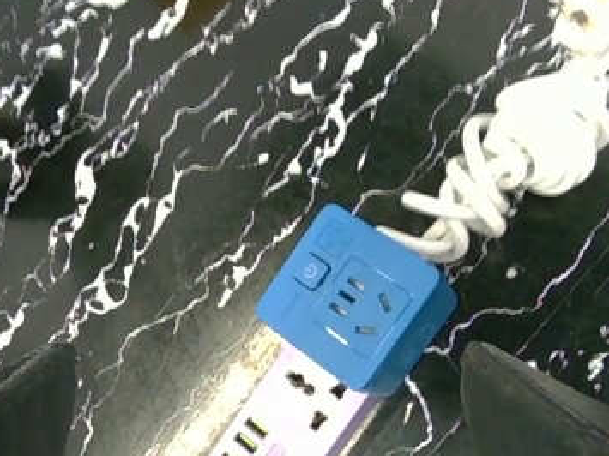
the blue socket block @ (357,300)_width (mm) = 71
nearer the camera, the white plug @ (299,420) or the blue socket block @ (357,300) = blue socket block
